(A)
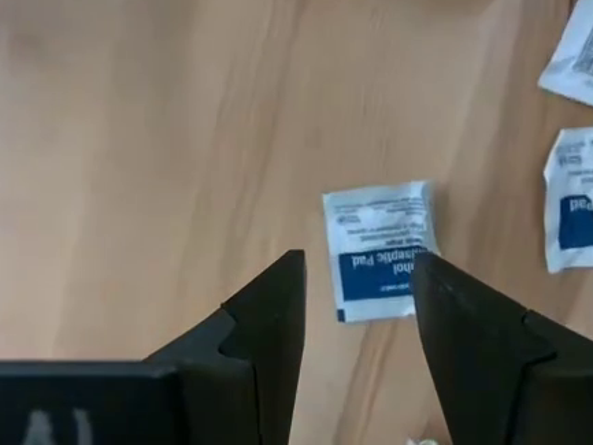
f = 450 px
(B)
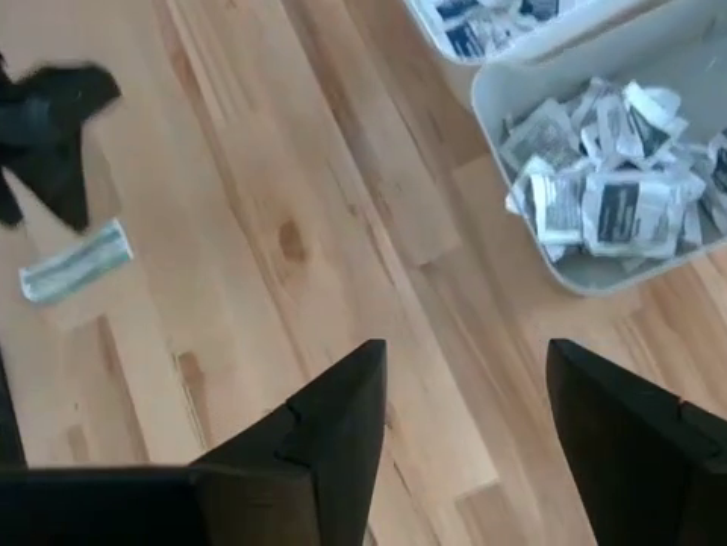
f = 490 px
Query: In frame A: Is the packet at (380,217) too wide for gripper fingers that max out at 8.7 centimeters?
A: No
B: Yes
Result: A
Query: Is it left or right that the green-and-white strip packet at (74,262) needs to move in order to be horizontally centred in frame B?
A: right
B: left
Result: A
